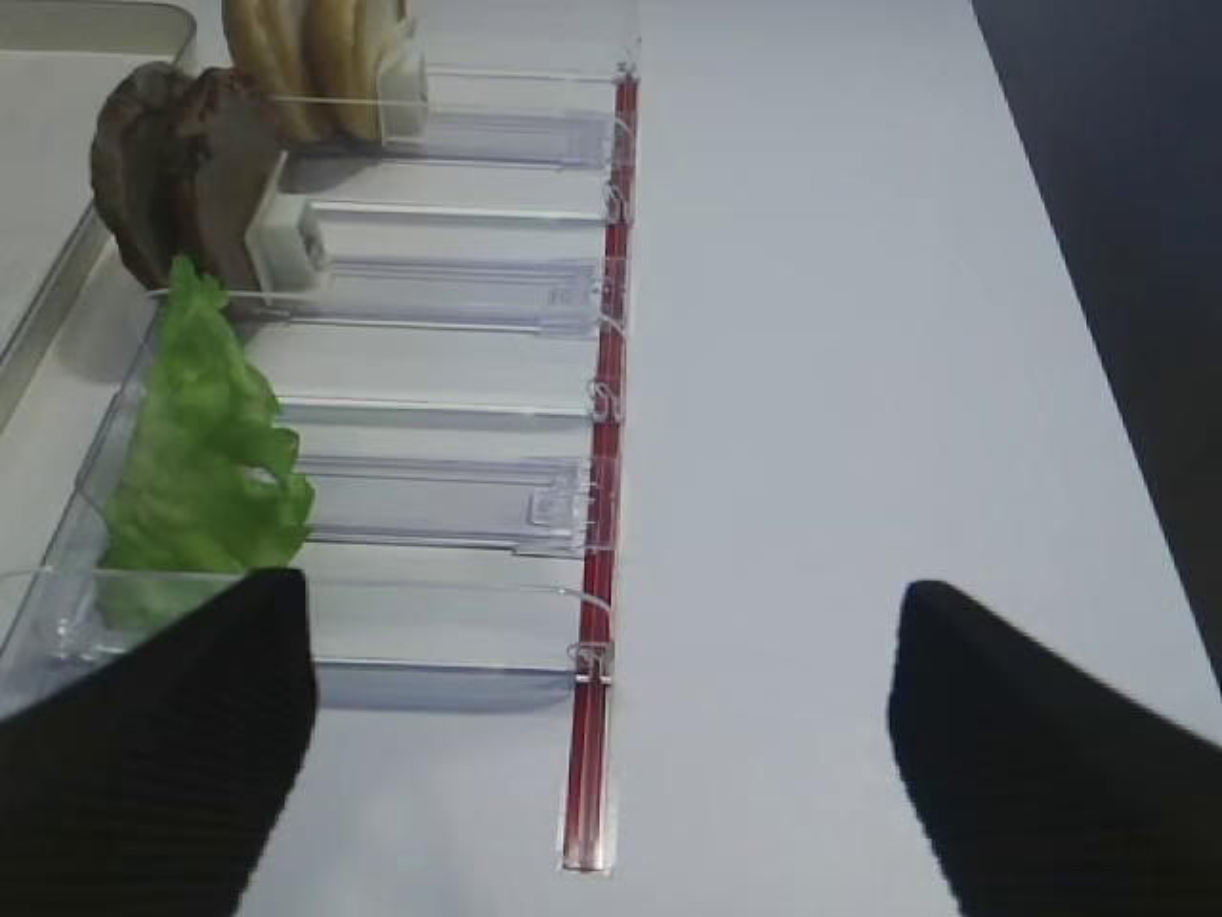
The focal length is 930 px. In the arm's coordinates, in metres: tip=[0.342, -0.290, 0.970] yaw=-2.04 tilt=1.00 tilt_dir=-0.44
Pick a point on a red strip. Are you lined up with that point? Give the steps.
Red strip: at (592, 705)
Going straight down, the gripper lands at: (640, 883)
Gap right in the image ≈ -0.015 m
Gap up in the image ≈ 0.052 m
Image right, in the arm's axes = (cos(yaw), sin(yaw)) = (cos(-2.04), sin(-2.04)) = (-0.452, -0.892)
Image up, in the arm's axes = (-sin(yaw), cos(yaw)) = (0.892, -0.452)
Move = gap right × image right + gap up × image up = -0.015 × (-0.452, -0.892) + 0.052 × (0.892, -0.452) = (0.053, -0.010) m
Goal = tip + move = (0.342, -0.290) + (0.053, -0.010) = (0.395, -0.300) m
Length of the move = √(0.053² + (-0.010)²) = 0.054 m
Lined up (within 0.02 m)? 0.054 ≥ 0.02, so no
